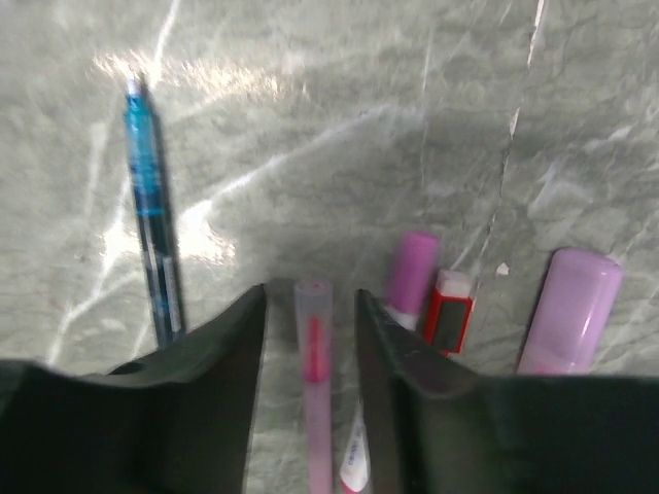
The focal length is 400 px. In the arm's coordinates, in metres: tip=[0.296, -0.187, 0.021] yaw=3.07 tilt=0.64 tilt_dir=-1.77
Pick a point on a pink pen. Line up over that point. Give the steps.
Pink pen: at (312, 360)
Going straight down, the gripper lands at: (311, 294)
Gap right in the image: about 0.000 m
Gap up in the image: about -0.029 m
Image right, in the arm's axes = (cos(yaw), sin(yaw)) = (cos(3.07), sin(3.07)) = (-0.997, 0.072)
Image up, in the arm's axes = (-sin(yaw), cos(yaw)) = (-0.072, -0.997)
Move = gap right * image right + gap up * image up = 0.000 * (-0.997, 0.072) + (-0.029) * (-0.072, -0.997) = (0.002, 0.029) m
Target = tip + move = (0.296, -0.187) + (0.002, 0.029) = (0.298, -0.158) m
Distance to move = sqrt(0.002^2 + 0.029^2) = 0.029 m
Lined up before moving (within 0.02 m)? 0.029 >= 0.02, so no
